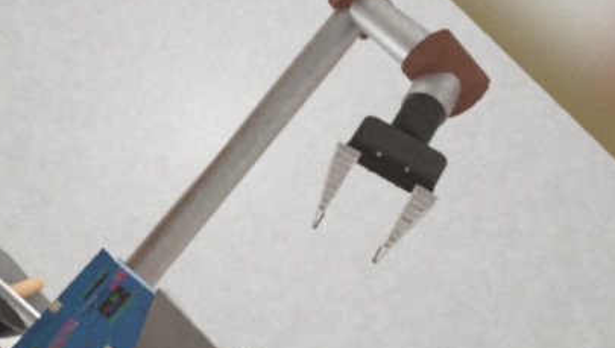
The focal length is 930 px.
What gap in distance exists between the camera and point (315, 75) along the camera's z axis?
1366mm

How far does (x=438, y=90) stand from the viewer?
1066 mm

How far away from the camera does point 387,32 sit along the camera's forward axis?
1.24 metres

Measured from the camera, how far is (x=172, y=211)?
4.233 feet
